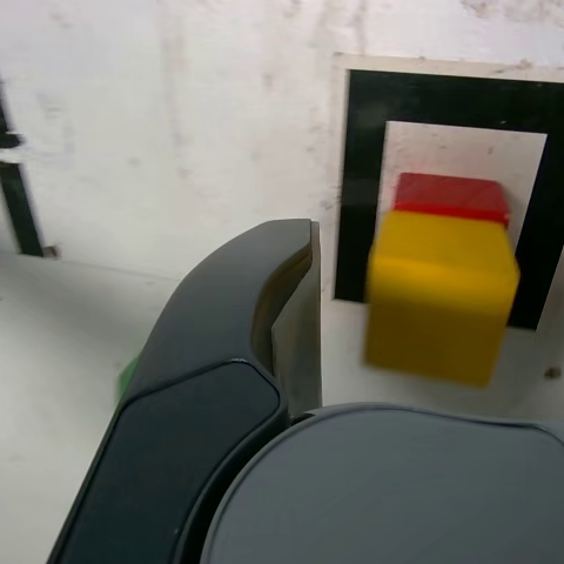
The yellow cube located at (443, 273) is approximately 4 centimetres in width.
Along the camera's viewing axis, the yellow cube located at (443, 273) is 13 centimetres out.
